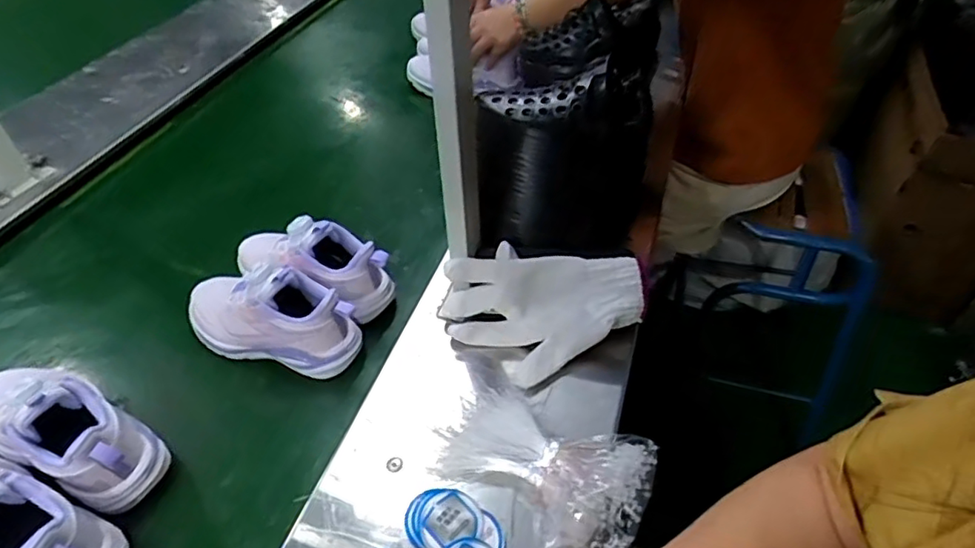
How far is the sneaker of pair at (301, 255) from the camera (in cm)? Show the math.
Edges: (244, 239), (392, 301)
True size ≈ 18.1 cm
Size in pixels = √((392 − 244)² + (301 − 239)²) = 160 px
Focal length ≈ 580 px
Depth = focal length × true size ÷ size in pixels = 580 × 18.1 ÷ 160 = 65.6 cm
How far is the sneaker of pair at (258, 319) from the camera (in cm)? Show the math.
Edges: (189, 296), (362, 337)
True size ≈ 18.7 cm
Size in pixels = √((362 − 189)² + (337 − 296)²) = 178 px
Depth = focal length × true size ÷ size in pixels = 580 × 18.7 ÷ 178 = 60.9 cm
